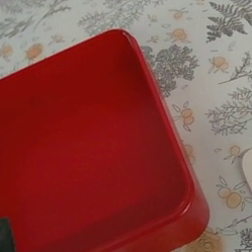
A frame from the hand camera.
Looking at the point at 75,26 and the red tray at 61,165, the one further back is the point at 75,26.
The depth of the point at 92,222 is 37.1 centimeters.
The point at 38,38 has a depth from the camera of 50.7 centimeters.
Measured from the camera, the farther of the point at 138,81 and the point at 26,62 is the point at 26,62.
